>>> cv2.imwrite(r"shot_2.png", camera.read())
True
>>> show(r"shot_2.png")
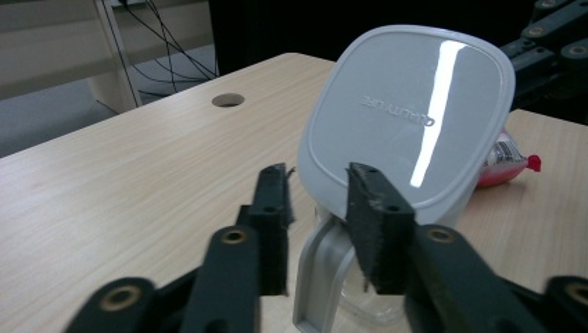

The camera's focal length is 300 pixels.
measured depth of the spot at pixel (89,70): 1374 mm.
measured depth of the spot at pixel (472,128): 123 mm.
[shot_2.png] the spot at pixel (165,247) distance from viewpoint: 239 mm.
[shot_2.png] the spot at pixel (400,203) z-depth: 77 mm.
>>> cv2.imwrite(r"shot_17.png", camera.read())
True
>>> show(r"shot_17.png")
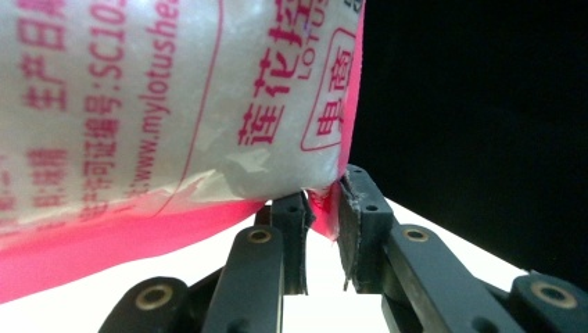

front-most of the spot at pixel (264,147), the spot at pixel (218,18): The spot at pixel (218,18).
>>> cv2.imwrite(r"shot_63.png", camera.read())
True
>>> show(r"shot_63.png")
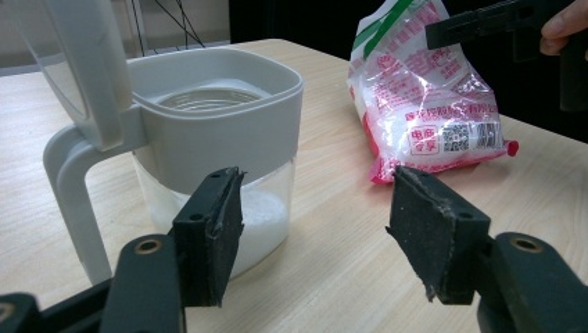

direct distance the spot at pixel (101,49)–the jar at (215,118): 42 mm.
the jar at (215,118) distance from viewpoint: 107 mm.
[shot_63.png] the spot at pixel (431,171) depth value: 258 mm.
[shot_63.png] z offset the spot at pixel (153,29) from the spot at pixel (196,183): 1386 mm.
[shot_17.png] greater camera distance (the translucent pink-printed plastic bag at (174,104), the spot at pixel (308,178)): The spot at pixel (308,178).
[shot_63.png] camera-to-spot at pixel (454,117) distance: 252 mm.
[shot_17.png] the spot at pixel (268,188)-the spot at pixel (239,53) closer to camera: The spot at pixel (239,53).
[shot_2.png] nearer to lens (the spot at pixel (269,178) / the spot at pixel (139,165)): The spot at pixel (269,178).
